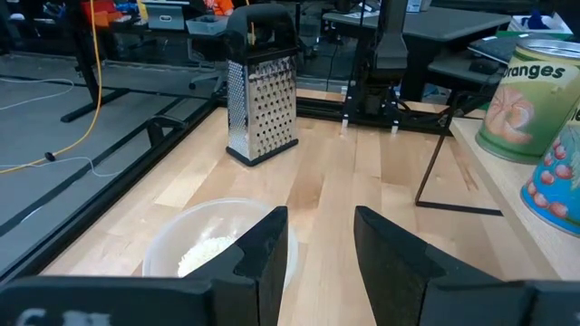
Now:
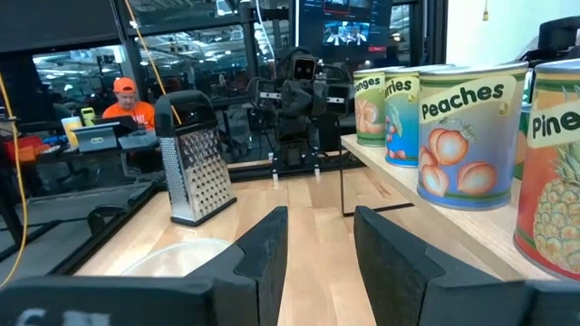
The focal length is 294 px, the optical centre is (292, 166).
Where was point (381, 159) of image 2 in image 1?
[514, 193]
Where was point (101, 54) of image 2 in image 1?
out of view
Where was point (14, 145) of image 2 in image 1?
[90, 7]
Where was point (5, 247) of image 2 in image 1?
[84, 105]
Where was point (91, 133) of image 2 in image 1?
[160, 9]
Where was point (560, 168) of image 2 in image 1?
out of view
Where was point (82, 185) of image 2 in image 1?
[150, 57]
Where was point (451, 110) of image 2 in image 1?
out of view
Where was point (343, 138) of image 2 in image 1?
[454, 121]
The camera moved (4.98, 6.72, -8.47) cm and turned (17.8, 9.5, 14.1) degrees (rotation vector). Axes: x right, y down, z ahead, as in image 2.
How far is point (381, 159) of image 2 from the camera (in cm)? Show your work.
In image 1: (514, 193)
Lens distortion: small
Without the rotation = (514, 193) rotated by (-17.8, -9.5, -14.1) degrees = (464, 234)
Shift in x = 464 − 381 = 83 px
Pixels from centre = 464 − 292 = 172 px
Depth = (focal length × move right − pixels from centre × move ahead) ÷ shift = (294 × 4.98 − 172 × (-8.47)) ÷ 83 = (1464.12 − (-1456.84)) ÷ 83 = 2920.96 ÷ 83 = 35.2 cm
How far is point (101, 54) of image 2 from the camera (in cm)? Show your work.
In image 1: out of view, so can't triangulate
Depth ≈ 316.5 cm
